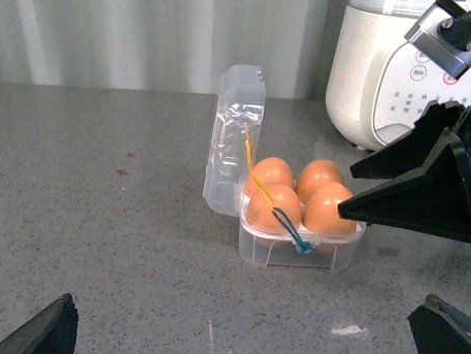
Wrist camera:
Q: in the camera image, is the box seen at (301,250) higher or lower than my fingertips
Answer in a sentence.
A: In the camera image, the box seen at (301,250) appears higher than the fingertips.
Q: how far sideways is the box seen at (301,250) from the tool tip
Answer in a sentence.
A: To line the gripper up with the box seen at (301,250), it needs to move 0.063 m to the right.
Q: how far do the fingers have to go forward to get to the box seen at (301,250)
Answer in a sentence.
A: Moving straight along its axis, the tool tip reaches the level of the box seen at (301,250) after 0.184 m.
